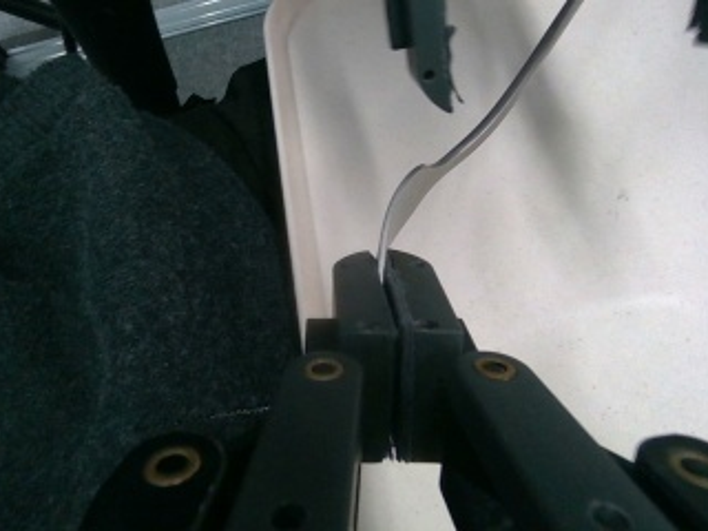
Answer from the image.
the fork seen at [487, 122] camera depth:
20.8 centimeters.
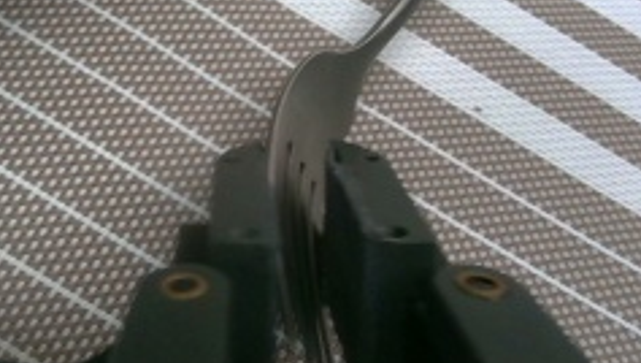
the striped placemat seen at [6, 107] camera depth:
10.4 centimeters.
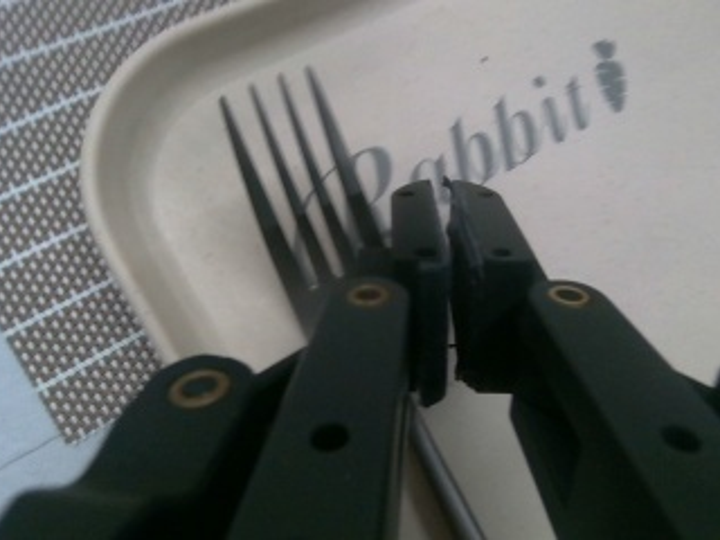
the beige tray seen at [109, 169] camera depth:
9.9 centimeters.
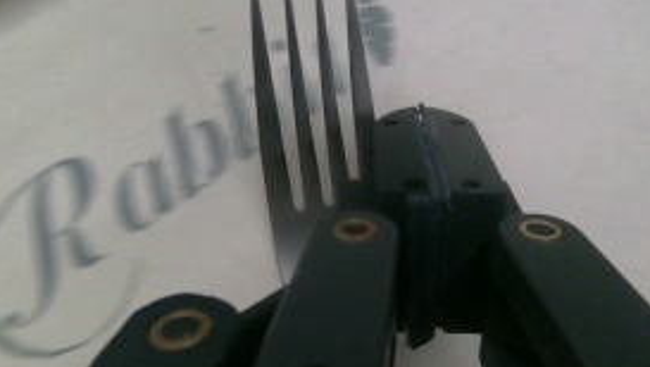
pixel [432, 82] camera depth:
11.3 centimeters.
